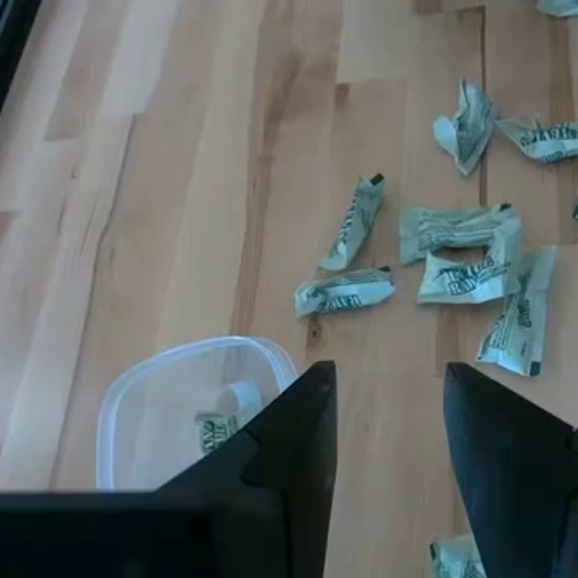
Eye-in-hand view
To separate the green packet at [357, 289] from the small pale green-and-white paper packet at [512, 342] by inserting the gripper between them, on which side of the small pale green-and-white paper packet at [512, 342] does it enter in the image, left or right?
left
A gripper heading camera-left to come level with the small pale green-and-white paper packet at [512, 342] halts here. Which error is this, stopped short or overshot?
overshot
